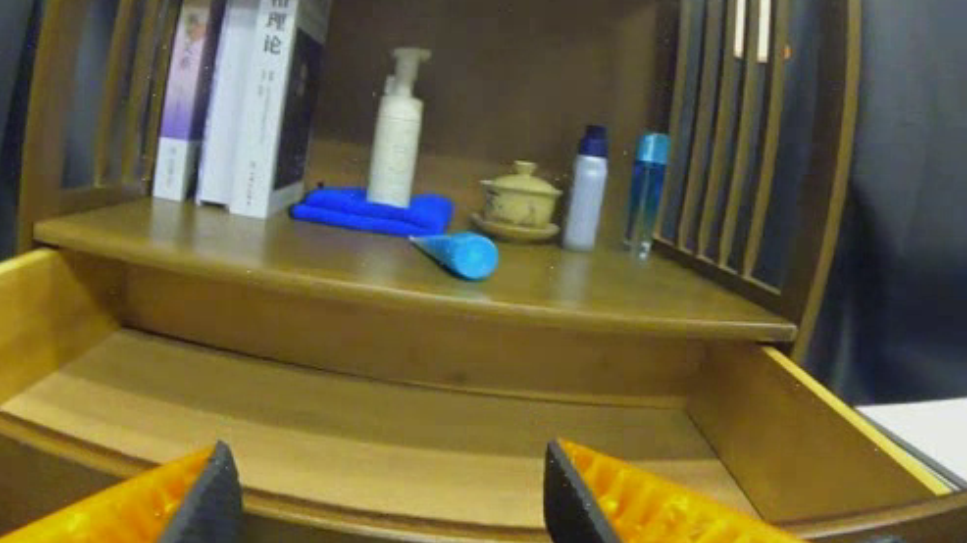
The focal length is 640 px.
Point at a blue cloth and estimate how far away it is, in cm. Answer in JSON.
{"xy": [334, 204], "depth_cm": 57.2}
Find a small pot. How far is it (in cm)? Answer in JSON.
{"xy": [524, 195], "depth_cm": 58.1}
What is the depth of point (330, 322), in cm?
46.7
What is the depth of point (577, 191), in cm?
58.4
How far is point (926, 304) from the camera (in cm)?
82.0
